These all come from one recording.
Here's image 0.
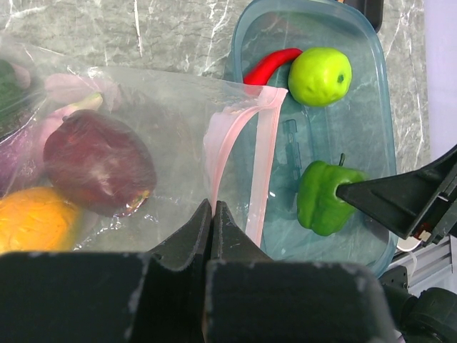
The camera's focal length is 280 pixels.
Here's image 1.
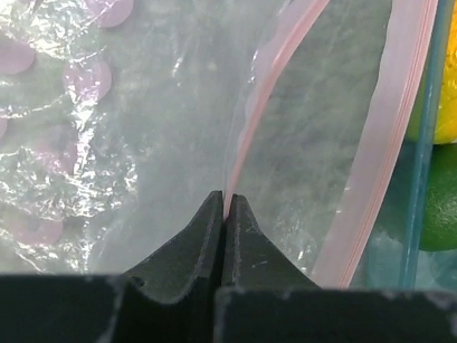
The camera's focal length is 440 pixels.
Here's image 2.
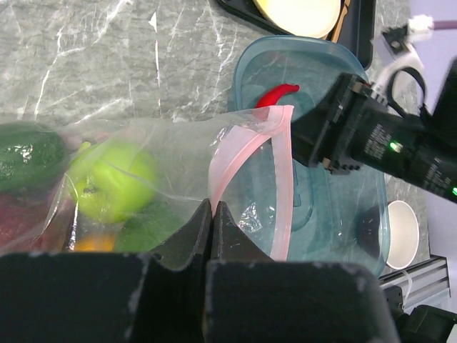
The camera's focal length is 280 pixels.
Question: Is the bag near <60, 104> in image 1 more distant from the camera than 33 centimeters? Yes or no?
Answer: no

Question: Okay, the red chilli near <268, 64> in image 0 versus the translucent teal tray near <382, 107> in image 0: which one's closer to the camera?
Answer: red chilli

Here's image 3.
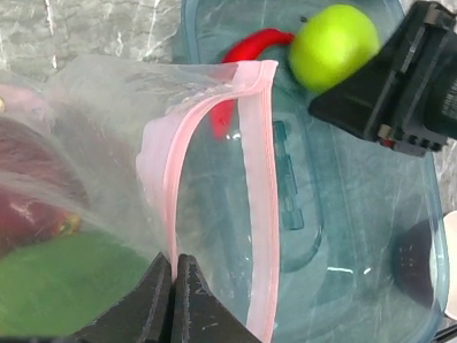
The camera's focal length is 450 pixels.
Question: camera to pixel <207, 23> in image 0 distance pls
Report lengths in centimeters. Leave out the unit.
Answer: 34

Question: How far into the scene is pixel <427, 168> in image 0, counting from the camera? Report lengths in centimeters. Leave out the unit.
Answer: 26

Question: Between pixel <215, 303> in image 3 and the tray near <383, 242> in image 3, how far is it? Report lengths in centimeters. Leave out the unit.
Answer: 46

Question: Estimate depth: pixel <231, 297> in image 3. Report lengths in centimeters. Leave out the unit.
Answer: 39

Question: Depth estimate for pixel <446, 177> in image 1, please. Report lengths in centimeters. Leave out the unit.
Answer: 25

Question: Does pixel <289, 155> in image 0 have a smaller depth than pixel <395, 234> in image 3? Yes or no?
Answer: yes

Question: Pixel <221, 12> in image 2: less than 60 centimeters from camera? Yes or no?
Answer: yes

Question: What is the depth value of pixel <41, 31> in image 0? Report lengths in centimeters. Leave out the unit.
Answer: 26

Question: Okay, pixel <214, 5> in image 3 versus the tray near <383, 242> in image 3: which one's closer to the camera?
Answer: pixel <214, 5> in image 3

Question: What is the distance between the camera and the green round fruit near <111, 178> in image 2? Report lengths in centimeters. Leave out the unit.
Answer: 26

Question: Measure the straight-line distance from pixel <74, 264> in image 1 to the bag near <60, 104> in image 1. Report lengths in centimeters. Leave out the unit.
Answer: 9

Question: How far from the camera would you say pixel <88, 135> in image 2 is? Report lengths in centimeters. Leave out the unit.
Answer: 32

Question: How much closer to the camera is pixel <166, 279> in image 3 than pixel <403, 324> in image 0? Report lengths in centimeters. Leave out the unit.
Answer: 29

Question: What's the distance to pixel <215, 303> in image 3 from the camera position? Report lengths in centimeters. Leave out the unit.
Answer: 10

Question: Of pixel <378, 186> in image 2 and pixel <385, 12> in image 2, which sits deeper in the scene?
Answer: pixel <385, 12> in image 2

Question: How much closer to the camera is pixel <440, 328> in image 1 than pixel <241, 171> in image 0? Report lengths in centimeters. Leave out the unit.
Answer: 33

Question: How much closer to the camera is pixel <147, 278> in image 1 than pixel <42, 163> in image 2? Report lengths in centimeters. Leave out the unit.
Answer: 19

